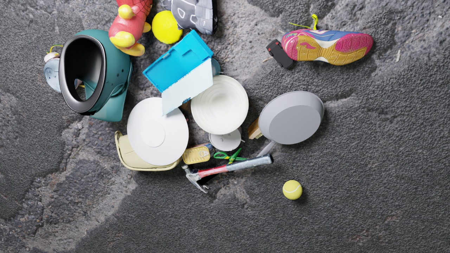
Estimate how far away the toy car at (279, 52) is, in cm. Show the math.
Opposite edges: (270, 42), (289, 67)
Real size ≈ 8.9 cm
Apparent size = √((289 - 270)² + (67 - 42)²) = 31 px
Focal length ≈ 320 px
Distance = focal length · real size / apparent size = 320 · 8.9 / 31 = 91.9 cm
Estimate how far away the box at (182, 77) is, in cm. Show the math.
Opposite edges: (194, 30), (162, 115)
Real size ≈ 27.0 cm
Apparent size = √((194 - 162)² + (115 - 30)²) = 91 px
Distance = focal length · real size / apparent size = 320 · 27.0 / 91 = 94.9 cm
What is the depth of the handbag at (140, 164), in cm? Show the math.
Opposite edges: (114, 132), (180, 161)
Real size ≈ 25.4 cm
Apparent size = √((180 - 114)² + (161 - 132)²) = 72 px
Distance = focal length · real size / apparent size = 320 · 25.4 / 72 = 112.9 cm
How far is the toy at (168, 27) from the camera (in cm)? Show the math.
Opposite edges: (157, 13), (175, 42)
Real size ≈ 10.0 cm
Apparent size = √((175 - 157)² + (42 - 13)²) = 34 px
Distance = focal length · real size / apparent size = 320 · 10.0 / 34 = 94.1 cm
